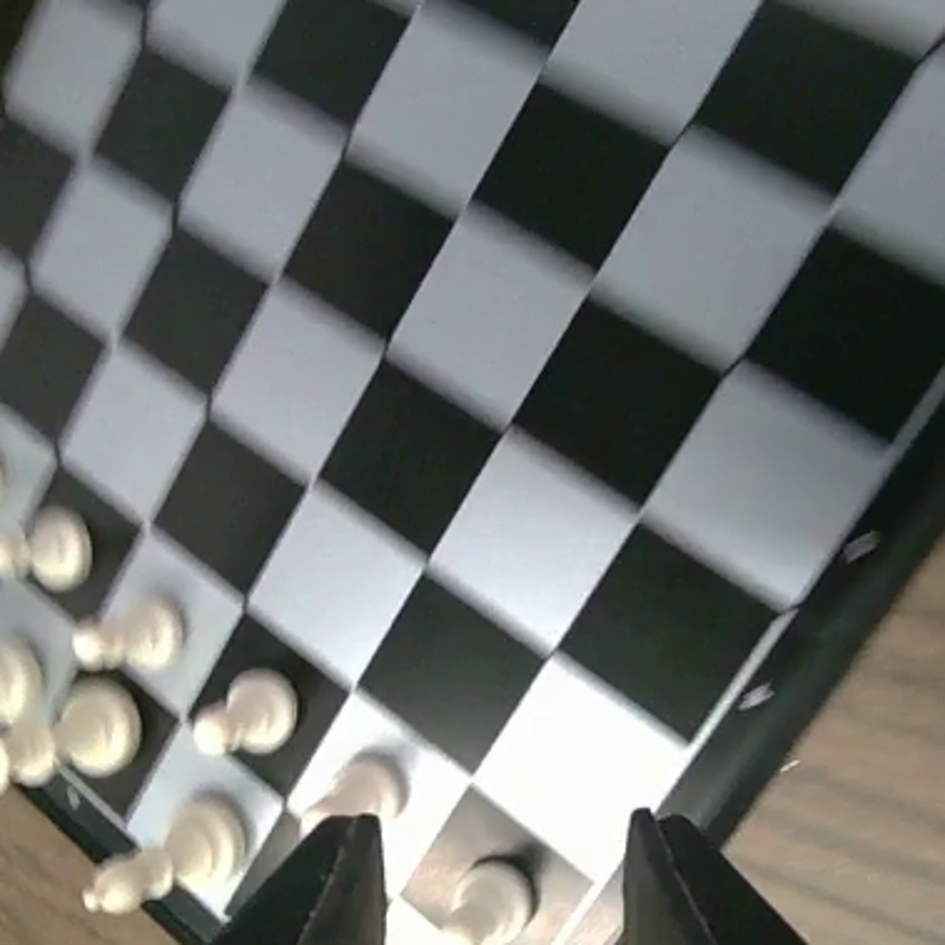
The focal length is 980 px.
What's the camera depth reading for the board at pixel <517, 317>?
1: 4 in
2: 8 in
2
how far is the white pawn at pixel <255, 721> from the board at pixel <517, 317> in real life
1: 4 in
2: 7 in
1
